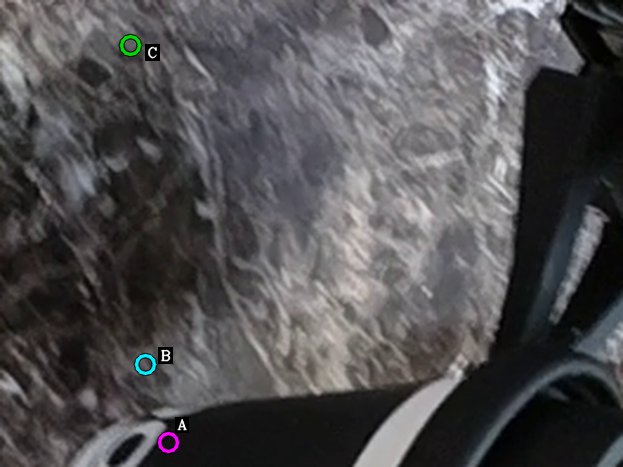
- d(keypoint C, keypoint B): 3.2 inches
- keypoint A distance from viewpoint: 6.1 inches
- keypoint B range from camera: 7.8 inches
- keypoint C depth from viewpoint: 8.1 inches
